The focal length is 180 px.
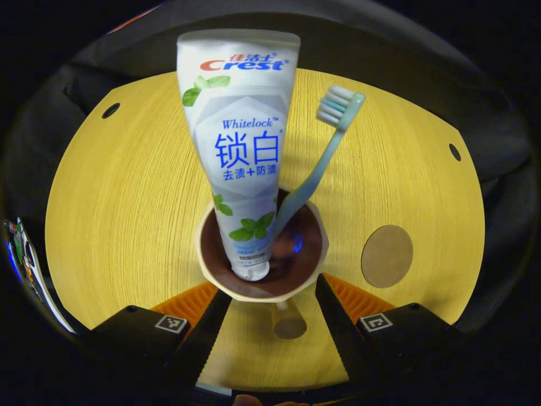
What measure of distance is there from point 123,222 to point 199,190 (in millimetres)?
130

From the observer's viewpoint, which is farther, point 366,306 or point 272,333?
point 272,333

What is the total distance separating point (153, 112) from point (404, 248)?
47.9 cm

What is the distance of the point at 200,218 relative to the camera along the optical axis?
0.199 m

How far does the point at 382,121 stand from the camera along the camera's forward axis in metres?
0.247

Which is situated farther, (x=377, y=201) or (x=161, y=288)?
(x=377, y=201)

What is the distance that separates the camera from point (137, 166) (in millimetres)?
210

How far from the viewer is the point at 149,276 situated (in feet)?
0.575

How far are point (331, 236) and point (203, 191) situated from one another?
0.535 ft

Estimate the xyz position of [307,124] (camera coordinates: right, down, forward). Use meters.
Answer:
(0.054, -0.130, 0.237)

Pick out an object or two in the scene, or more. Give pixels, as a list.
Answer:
- loaded cup (261, 259)

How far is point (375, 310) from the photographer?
2.84 inches

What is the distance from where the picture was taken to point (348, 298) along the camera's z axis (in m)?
0.094

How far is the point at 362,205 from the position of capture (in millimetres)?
208

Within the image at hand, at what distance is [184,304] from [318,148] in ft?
0.788

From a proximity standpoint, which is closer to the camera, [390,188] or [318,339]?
[318,339]

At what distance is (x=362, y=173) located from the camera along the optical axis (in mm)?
219

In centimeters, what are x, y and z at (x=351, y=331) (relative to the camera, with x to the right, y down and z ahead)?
(3.9, 7.1, 6.0)
